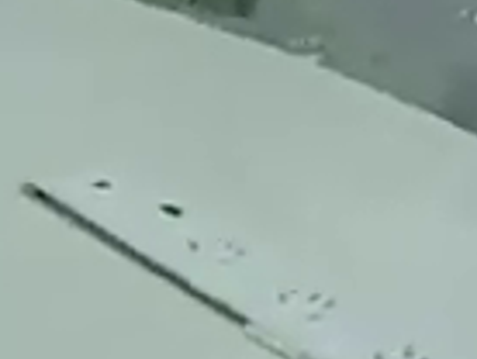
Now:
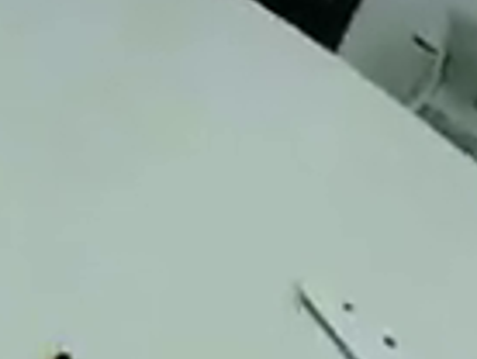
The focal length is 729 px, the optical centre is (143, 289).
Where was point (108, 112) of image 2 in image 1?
out of view
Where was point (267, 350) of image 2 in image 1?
out of view
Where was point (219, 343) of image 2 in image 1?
out of view
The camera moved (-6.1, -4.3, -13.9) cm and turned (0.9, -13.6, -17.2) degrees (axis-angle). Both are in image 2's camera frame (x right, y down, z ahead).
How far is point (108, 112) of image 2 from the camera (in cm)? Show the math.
Match in image 1: out of view, so can't triangulate
Depth ≈ 58.0 cm
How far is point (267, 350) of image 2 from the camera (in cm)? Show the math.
Match in image 1: out of view, so can't triangulate
Depth ≈ 38.9 cm
